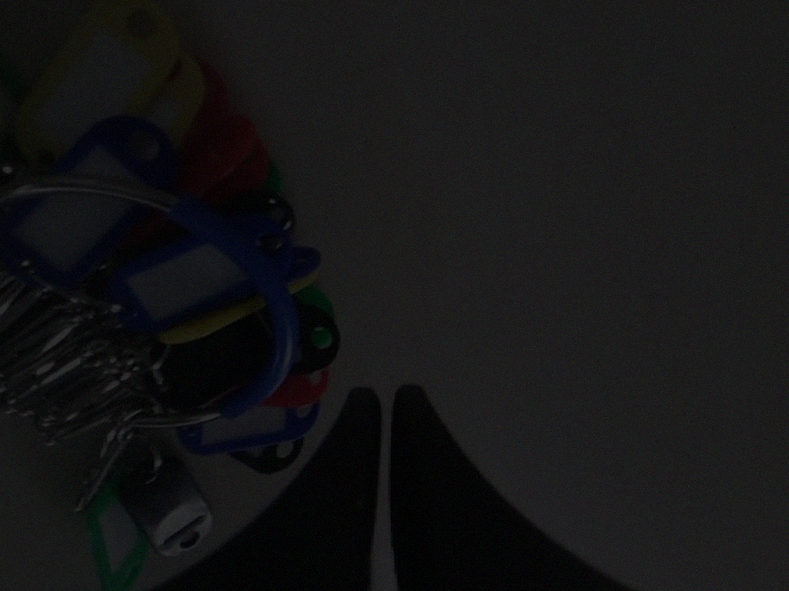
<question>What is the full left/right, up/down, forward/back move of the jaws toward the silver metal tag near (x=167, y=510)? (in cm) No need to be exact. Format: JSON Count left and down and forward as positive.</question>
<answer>{"left_cm": 7, "down_cm": 7, "forward_cm": 5}</answer>
